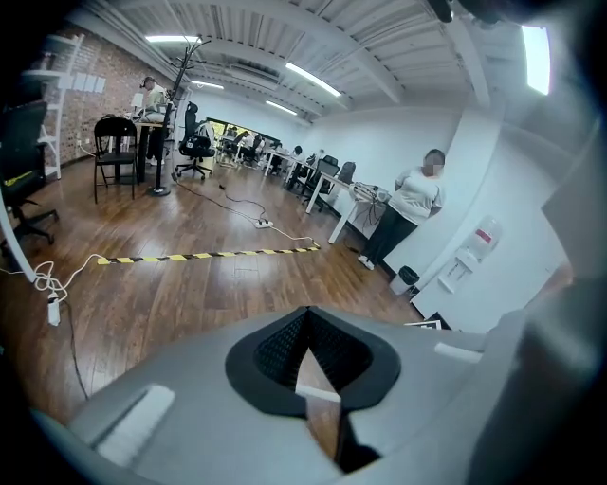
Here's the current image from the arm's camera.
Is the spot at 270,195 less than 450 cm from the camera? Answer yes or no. yes
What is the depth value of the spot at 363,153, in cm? 250.9 cm
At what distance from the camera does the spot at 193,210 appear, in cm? 122.1 cm
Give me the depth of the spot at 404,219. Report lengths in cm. 134.6 cm
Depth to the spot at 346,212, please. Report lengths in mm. 1663 mm
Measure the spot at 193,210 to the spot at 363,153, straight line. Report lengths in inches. 118.1 in
